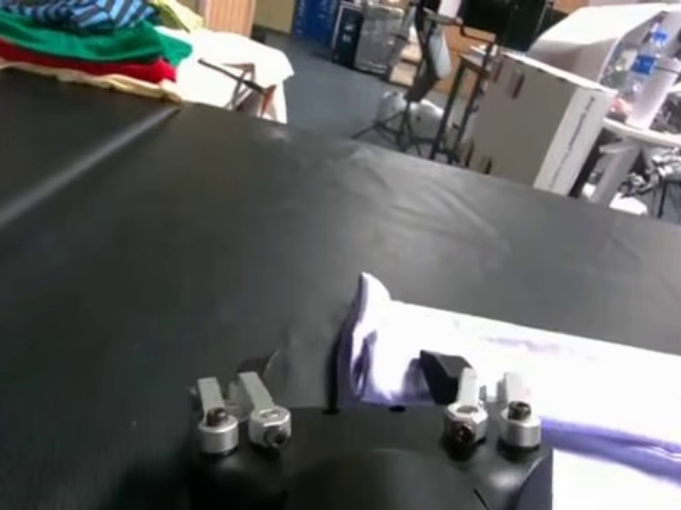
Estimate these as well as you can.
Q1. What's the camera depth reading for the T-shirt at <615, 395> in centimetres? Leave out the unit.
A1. 23.4

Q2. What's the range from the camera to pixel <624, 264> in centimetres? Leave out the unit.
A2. 45.3

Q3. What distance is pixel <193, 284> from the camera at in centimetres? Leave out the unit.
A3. 27.2

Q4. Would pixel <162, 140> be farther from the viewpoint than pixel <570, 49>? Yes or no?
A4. No

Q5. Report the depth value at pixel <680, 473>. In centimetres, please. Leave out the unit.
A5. 20.4

